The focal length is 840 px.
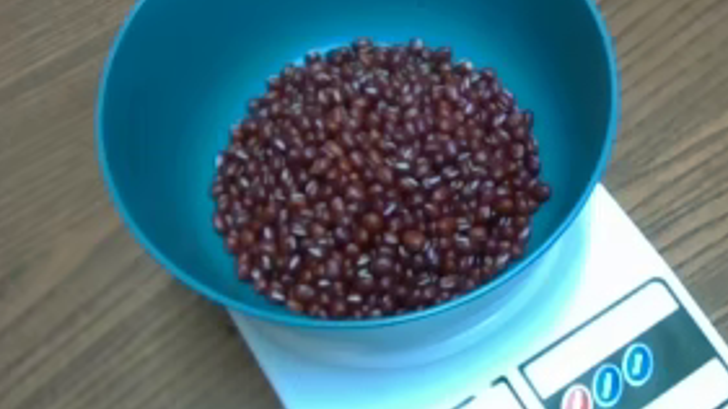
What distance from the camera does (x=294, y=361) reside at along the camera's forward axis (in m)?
0.322

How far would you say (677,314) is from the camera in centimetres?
30.9

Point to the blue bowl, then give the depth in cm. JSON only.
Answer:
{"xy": [174, 47], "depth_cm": 31.8}

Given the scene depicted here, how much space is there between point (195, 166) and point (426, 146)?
0.283 feet

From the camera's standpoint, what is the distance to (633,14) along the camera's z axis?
40.2cm

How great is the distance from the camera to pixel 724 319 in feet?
1.067

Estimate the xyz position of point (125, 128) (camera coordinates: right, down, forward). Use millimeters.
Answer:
(-76, -24, 294)

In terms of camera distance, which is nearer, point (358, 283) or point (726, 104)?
point (358, 283)

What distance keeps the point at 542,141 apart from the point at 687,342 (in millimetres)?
95

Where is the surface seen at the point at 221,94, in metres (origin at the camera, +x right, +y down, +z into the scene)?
(-0.053, -0.042, 0.340)

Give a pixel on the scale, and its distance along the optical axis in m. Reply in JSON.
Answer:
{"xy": [677, 397], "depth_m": 0.298}

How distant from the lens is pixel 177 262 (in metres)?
0.269

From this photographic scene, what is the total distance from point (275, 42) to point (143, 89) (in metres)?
0.063

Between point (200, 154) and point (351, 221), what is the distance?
6.7 cm

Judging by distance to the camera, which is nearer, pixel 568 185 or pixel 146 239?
pixel 146 239

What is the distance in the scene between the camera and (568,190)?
0.286m

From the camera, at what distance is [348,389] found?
0.313 meters

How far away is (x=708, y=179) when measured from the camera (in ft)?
1.165

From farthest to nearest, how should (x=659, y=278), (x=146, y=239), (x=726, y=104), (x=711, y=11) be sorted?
(x=711, y=11), (x=726, y=104), (x=659, y=278), (x=146, y=239)
